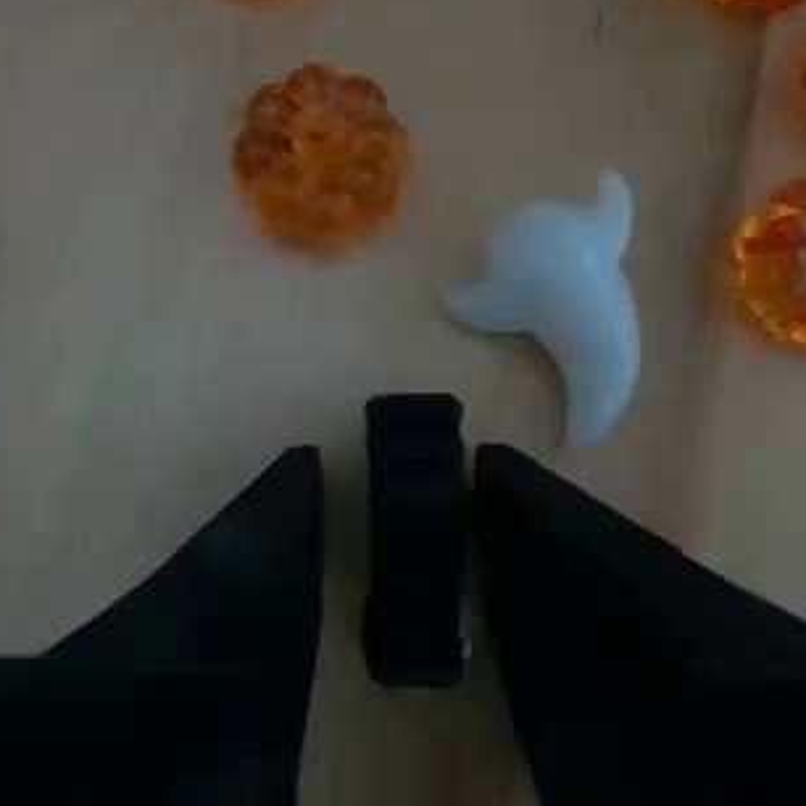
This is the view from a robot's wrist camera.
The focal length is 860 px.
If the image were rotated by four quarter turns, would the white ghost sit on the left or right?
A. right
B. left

A.

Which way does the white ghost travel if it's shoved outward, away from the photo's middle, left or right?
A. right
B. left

A.

